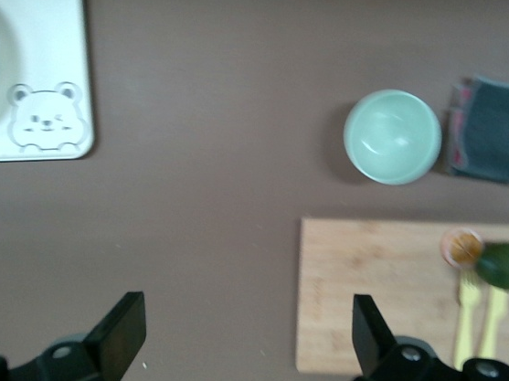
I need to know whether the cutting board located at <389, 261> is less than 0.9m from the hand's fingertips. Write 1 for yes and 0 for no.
1

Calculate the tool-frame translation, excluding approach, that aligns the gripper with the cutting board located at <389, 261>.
right: 0.183m, then down: 0.110m

